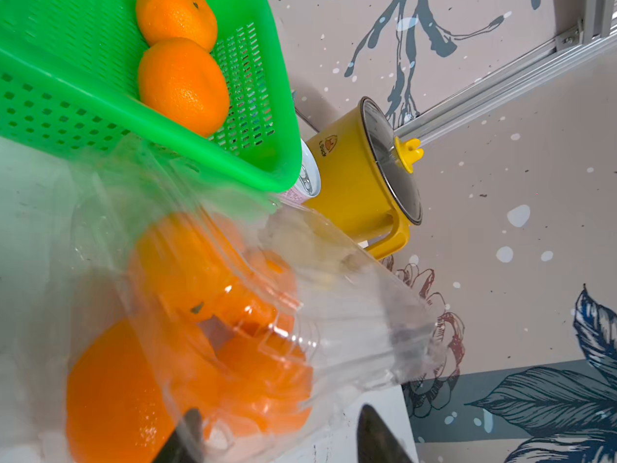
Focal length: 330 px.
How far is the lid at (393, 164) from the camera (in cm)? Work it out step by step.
Actual size ~ 16.7 cm
Opposite edges: (370, 99), (415, 225)
Apparent size = sqrt((415 - 370)**2 + (225 - 99)**2) = 134 px
Depth = focal length * actual size / apparent size = 330 * 16.7 / 134 = 41.1 cm
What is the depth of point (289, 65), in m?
0.532
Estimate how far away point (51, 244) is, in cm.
19.5
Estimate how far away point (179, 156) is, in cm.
20.0
